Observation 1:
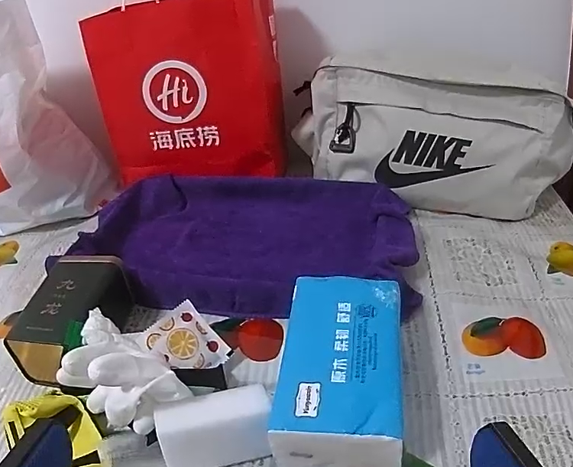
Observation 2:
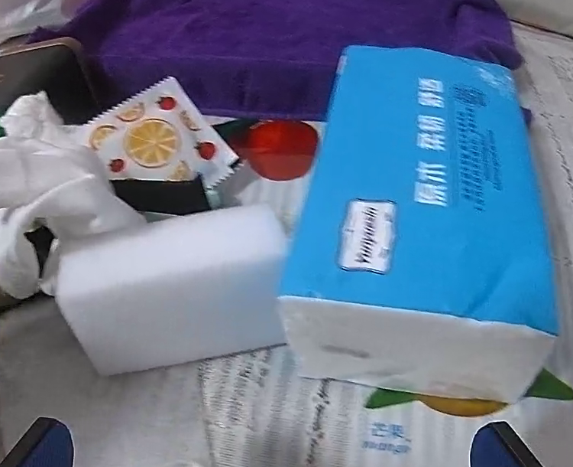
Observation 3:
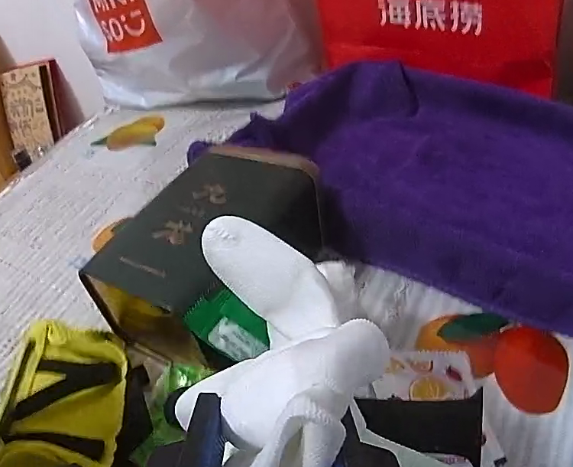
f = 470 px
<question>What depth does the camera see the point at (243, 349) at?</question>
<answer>7.3 inches</answer>
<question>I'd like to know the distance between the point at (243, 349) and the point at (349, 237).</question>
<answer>4.6 inches</answer>
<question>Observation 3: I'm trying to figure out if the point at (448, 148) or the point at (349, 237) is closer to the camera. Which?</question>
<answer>The point at (349, 237)</answer>
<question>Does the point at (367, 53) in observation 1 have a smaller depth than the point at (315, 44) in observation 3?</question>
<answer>No</answer>
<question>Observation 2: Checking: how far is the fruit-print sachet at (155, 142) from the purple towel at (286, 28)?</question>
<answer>7.7 inches</answer>
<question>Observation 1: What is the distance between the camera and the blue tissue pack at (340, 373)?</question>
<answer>12.1 inches</answer>
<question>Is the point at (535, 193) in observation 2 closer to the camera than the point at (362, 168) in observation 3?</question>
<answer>Yes</answer>
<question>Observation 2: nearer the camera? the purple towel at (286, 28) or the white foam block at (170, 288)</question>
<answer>The white foam block</answer>
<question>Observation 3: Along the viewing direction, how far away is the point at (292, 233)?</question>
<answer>9.8 inches</answer>
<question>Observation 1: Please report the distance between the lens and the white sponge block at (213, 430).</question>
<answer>11.4 inches</answer>
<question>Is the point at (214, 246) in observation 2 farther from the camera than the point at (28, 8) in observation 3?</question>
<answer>No</answer>
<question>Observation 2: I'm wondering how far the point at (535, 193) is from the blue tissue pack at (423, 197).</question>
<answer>1.7 inches</answer>
